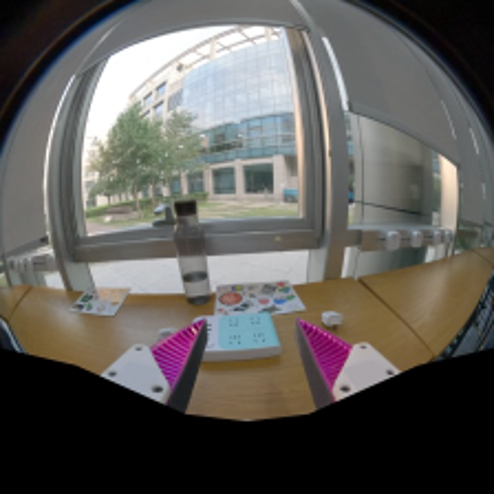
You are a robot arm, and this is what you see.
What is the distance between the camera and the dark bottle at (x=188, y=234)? 40.7 cm.
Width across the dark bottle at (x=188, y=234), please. 6.1 cm.
